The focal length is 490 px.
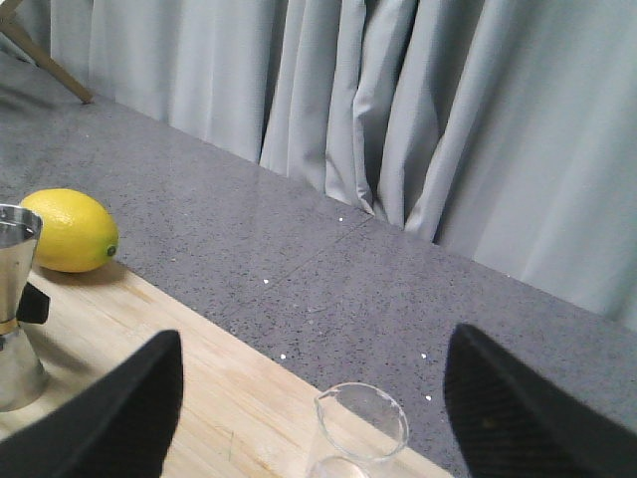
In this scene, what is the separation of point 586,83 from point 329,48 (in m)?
0.297

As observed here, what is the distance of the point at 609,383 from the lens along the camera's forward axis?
0.448m

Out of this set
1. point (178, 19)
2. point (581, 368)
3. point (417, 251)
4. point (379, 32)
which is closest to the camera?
point (581, 368)

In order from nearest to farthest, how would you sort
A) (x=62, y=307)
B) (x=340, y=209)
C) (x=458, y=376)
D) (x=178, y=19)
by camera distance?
(x=458, y=376) < (x=62, y=307) < (x=340, y=209) < (x=178, y=19)

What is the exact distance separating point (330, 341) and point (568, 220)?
303 millimetres

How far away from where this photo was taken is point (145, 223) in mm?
532

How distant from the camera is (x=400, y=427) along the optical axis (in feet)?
0.853

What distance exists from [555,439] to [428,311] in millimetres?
430

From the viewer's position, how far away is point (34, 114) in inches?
29.05

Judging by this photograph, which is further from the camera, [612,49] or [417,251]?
[417,251]

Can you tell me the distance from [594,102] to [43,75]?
35.39 inches

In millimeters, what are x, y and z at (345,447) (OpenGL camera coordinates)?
(15, -138, -310)

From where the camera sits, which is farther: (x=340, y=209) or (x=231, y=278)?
(x=340, y=209)

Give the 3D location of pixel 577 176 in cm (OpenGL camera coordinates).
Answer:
(26.9, 5.5, -51.7)

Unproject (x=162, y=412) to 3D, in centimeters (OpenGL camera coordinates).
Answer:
(-3.3, -3.8, -10.0)

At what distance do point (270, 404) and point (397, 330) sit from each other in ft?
0.549

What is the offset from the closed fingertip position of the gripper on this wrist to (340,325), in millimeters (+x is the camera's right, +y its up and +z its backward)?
(16, -56, -329)

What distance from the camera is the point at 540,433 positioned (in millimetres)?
76

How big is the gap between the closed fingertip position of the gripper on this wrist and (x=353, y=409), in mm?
178

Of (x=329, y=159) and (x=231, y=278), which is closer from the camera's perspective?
(x=231, y=278)

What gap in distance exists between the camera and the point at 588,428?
7.3cm

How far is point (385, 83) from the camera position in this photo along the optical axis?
22.74 inches

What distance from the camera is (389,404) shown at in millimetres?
271

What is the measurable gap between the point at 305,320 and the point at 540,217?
1.013 feet

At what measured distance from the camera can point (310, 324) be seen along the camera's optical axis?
43.9cm

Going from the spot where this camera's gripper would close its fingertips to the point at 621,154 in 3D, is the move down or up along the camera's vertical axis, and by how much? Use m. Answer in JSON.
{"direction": "up", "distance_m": 0.105}

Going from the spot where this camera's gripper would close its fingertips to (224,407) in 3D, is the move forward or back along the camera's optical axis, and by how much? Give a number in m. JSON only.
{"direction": "forward", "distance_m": 0.202}
